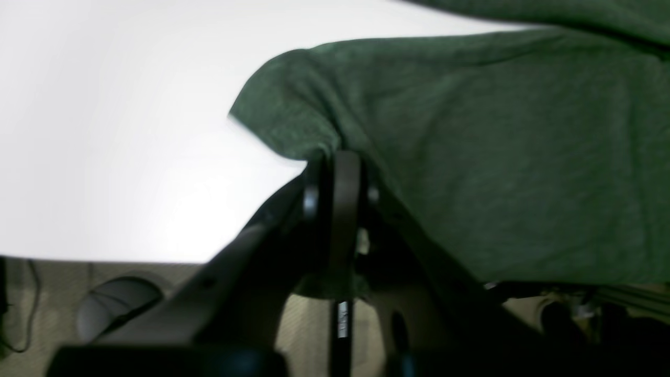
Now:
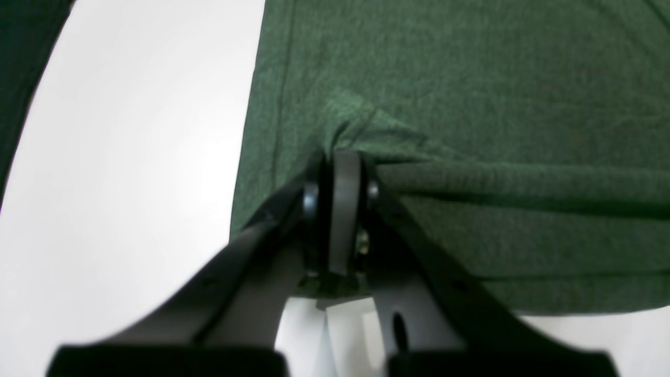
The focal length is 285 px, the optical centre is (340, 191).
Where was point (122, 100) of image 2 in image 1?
out of view
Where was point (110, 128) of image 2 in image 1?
out of view
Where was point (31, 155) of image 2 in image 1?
out of view
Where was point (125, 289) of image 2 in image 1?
out of view
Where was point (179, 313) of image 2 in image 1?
on the gripper
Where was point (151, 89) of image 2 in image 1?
out of view
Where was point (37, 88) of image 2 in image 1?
out of view
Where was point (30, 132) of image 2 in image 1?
out of view
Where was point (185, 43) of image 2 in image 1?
out of view
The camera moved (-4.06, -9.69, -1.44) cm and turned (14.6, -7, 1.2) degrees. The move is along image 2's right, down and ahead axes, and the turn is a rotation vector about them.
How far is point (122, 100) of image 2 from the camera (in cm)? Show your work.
Same point in image 1: out of view, so can't triangulate
Depth ≈ 16.6 cm
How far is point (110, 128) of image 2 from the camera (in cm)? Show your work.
Same point in image 1: out of view, so can't triangulate
Depth ≈ 16.2 cm
